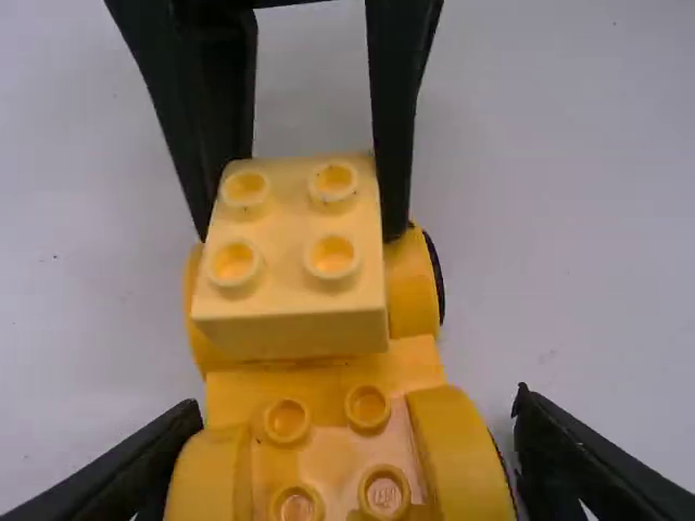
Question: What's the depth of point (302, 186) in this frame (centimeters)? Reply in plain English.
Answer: In camera coordinates, point (302, 186) has a depth of 8.3 centimeters.

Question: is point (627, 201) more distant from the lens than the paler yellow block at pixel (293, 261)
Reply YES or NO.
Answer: YES

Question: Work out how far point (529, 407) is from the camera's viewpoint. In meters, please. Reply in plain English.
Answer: Looking through the camera, point (529, 407) is about 0.083 meters away.

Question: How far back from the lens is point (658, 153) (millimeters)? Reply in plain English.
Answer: From where the picture was taken, point (658, 153) is about 158 millimeters away.

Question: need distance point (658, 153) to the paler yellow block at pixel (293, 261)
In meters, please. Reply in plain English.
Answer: In the real scene, point (658, 153) and the paler yellow block at pixel (293, 261) are separated by 0.156 meters, point to point.

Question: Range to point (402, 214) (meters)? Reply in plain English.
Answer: From where the picture was taken, point (402, 214) is about 0.085 meters away.

